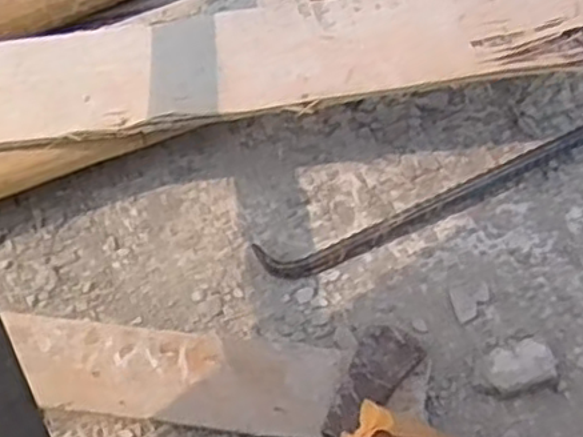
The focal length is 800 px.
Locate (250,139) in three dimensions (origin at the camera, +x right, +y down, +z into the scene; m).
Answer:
(-0.048, -0.095, 0.952)

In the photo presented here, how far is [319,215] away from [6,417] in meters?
0.50

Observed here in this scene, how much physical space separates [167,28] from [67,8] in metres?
0.24

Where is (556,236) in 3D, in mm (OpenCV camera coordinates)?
(275, 18, 807)

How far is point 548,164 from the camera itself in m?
0.87

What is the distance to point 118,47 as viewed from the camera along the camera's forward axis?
0.88m

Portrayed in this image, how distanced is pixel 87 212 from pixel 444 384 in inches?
17.48

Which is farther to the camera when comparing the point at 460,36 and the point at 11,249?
the point at 11,249

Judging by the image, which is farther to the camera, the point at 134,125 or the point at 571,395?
the point at 134,125

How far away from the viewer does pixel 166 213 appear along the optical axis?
89.4 centimetres

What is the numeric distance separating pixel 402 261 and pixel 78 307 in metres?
0.33

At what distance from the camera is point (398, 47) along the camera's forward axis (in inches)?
31.80

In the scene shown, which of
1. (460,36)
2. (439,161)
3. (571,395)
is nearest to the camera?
(571,395)

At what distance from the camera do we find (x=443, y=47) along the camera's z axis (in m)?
0.79

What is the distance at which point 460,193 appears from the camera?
828mm

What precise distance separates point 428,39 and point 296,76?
0.14 m

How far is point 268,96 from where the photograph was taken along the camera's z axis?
0.79 meters

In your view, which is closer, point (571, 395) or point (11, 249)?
point (571, 395)

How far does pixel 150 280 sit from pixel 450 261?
1.021ft

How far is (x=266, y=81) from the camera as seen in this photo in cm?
80.9

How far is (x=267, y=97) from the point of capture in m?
0.79

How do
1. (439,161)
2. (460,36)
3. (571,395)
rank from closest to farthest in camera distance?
1. (571,395)
2. (460,36)
3. (439,161)

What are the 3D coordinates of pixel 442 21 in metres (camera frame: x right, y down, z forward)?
(0.157, -0.205, 0.817)
